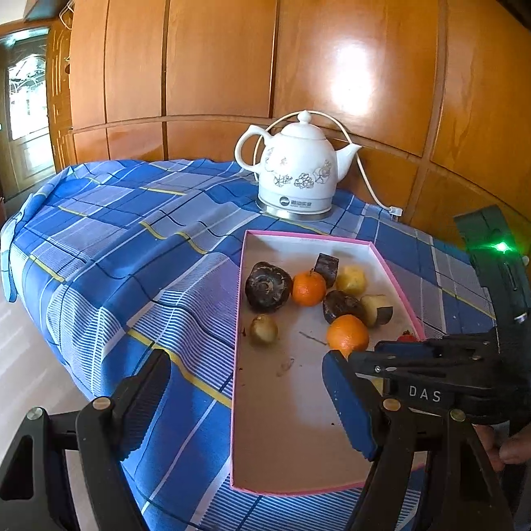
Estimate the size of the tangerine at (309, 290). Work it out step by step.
Physical size ≈ 3.7 cm
Endpoints: (309, 271), (309, 306)
Apparent size = 306 - 271 = 35 px
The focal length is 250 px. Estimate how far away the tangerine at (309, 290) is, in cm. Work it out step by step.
Distance = focal length · physical size / apparent size = 250 · 3.7 / 35 = 26.4 cm
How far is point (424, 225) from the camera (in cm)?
48.7
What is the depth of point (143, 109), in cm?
67.4
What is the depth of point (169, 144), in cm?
72.7
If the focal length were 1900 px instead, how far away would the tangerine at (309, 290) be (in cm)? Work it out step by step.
Distance = focal length · physical size / apparent size = 1900 · 3.7 / 35 = 200.9 cm
